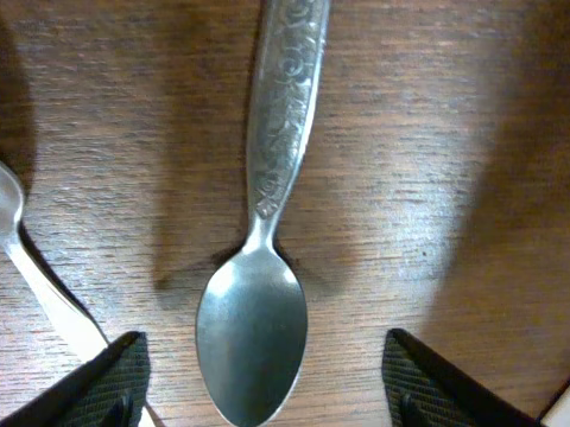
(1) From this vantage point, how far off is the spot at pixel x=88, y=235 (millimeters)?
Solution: 89
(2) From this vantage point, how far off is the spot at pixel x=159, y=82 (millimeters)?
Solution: 72
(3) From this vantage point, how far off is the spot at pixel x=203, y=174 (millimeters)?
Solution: 84
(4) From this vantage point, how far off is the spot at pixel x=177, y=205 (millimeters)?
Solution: 87
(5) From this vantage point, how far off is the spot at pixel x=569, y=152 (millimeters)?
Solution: 88
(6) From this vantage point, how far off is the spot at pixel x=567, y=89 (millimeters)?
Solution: 80
